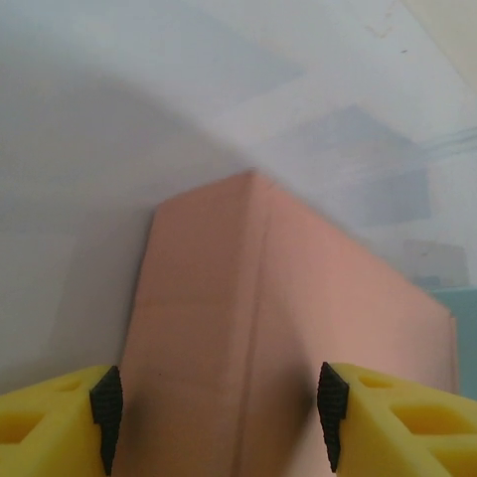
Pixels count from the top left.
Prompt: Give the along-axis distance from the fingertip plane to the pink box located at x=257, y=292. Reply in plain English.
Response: The fingertips would draw level with the pink box located at x=257, y=292 after a forward move of 6 millimeters.

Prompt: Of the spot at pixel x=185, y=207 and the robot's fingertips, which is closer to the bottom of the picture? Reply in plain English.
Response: The robot's fingertips are nearer the bottom of the picture than the spot at pixel x=185, y=207.

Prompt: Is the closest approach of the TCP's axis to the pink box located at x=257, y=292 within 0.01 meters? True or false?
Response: false

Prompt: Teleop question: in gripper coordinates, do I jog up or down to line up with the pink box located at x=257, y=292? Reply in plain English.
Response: To aim directly at the pink box located at x=257, y=292, the end effector must shift, in its own frame, up.

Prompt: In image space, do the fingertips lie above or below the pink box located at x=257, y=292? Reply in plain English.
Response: In the image, the fingertips are below the pink box located at x=257, y=292.

